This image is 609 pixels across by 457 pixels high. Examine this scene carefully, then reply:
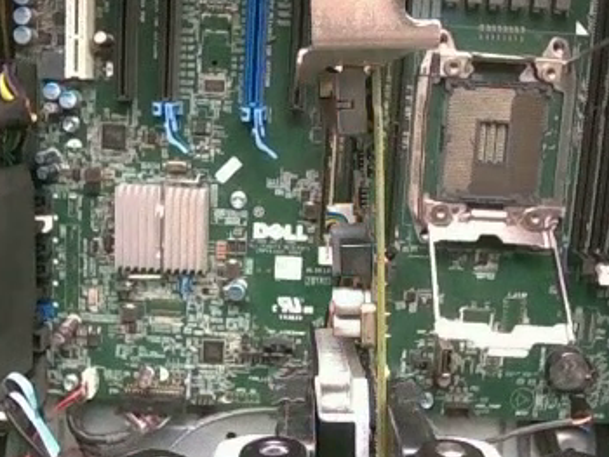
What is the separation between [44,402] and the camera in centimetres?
35.1

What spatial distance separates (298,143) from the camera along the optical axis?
0.330 metres

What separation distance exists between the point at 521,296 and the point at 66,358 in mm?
232

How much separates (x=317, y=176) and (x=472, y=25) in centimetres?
10.3

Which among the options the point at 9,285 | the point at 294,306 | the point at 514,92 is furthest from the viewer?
the point at 294,306

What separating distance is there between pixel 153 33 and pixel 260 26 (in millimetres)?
51

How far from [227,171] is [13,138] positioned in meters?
0.097

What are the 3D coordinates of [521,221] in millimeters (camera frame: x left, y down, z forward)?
(-105, -4, 333)

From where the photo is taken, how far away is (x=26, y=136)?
30.3cm

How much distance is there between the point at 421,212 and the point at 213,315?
0.116 metres

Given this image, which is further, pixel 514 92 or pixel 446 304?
pixel 446 304

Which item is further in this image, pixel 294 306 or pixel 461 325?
pixel 294 306

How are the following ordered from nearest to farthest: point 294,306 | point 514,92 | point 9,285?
point 9,285 → point 514,92 → point 294,306

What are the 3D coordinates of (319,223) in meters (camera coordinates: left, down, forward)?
(-0.007, -0.003, 0.338)

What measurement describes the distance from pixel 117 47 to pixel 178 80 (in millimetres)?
32

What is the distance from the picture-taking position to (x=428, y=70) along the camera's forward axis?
322mm

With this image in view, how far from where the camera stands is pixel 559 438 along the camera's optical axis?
37.6 cm

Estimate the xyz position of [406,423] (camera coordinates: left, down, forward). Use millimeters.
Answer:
(-19, 36, 129)

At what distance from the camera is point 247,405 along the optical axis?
0.357 m

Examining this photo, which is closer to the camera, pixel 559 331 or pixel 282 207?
pixel 559 331

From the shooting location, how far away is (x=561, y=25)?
1.049 feet

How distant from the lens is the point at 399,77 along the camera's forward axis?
32.2cm

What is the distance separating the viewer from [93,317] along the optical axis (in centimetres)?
34.7
